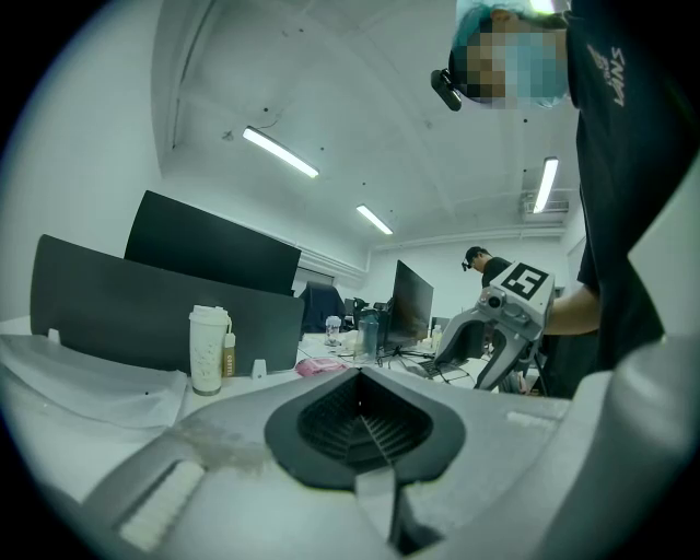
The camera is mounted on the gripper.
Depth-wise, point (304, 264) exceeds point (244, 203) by 0.95 metres.
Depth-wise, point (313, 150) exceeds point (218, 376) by 1.91 metres.
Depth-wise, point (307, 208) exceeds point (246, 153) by 1.33 metres.
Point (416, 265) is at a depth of 3.67 metres.
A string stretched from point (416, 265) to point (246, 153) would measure 4.04 metres.
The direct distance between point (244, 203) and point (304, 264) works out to 1.66 metres.
